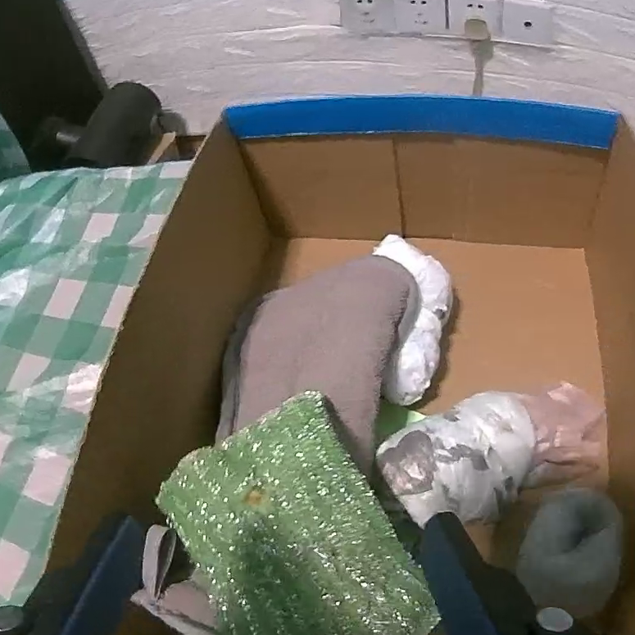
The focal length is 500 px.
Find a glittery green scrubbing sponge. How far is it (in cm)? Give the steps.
Position in the image: (314, 586)
Endpoints: (213, 602), (381, 509)
Size in the image = √((381 − 213)² + (602 − 509)²) = 192 px
Real size ≈ 6.6 cm
Distance = focal length × real size ÷ size in the image = 500 × 6.6 ÷ 192 = 17.2 cm
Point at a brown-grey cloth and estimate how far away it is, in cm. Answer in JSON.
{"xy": [323, 334], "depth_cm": 22.8}
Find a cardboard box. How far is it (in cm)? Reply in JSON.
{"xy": [542, 209], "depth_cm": 25.9}
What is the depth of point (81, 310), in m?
0.359
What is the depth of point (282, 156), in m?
0.277
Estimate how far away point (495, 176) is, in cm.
24.9
